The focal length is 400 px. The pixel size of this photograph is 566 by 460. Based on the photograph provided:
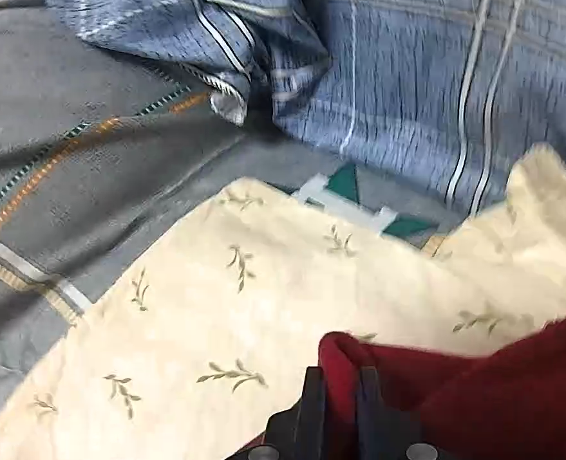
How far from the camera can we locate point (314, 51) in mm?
218

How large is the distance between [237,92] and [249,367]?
6.09 inches

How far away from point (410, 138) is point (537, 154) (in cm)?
7.1

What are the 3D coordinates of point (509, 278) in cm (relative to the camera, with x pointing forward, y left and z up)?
(13.0, -8.3, -1.7)

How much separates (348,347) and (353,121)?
0.149 m

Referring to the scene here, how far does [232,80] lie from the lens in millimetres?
214

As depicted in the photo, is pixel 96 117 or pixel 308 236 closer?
pixel 308 236

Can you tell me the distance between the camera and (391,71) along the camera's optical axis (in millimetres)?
196

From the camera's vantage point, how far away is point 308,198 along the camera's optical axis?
0.186 meters

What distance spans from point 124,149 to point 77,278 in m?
0.072

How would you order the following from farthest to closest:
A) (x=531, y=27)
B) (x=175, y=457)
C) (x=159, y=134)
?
(x=159, y=134) → (x=531, y=27) → (x=175, y=457)

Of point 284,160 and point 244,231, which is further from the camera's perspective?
point 284,160

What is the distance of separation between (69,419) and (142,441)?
0.116 ft

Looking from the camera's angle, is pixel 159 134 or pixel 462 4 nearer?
pixel 462 4

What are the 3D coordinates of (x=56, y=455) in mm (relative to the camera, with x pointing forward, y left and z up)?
(111, 87, -78)

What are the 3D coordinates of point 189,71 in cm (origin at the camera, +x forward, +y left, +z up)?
(21.0, 5.5, 9.1)

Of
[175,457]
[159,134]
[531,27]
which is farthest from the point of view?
[159,134]

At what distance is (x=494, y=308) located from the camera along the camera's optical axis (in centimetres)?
12.3

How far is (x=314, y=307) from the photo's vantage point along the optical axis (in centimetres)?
13.7

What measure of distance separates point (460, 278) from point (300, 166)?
107 millimetres

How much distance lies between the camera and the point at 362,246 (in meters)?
0.151

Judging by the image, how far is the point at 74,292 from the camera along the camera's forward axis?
0.559 feet

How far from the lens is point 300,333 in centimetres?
13.1
